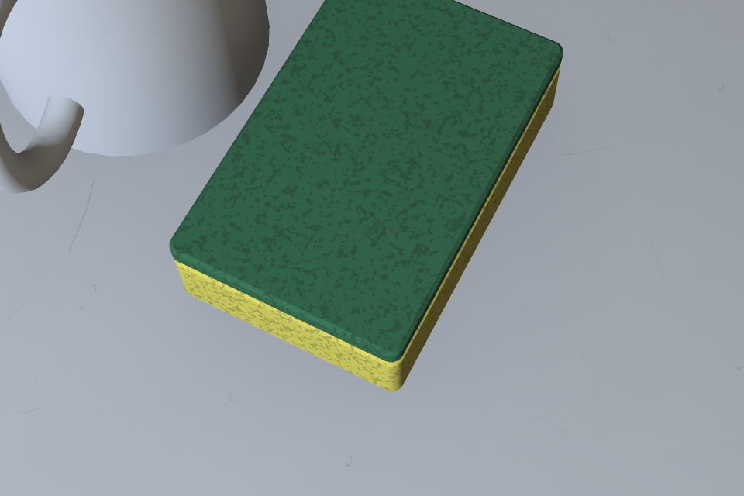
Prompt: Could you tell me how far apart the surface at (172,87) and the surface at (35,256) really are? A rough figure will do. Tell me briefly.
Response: approx 0.06 meters

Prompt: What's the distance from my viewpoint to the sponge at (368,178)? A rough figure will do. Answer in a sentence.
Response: The camera is 0.33 meters from the sponge at (368,178).

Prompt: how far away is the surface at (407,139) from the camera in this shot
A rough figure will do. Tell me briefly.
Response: 0.34 meters.

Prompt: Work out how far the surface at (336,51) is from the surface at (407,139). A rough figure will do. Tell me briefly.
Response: Approximately 0.03 meters.

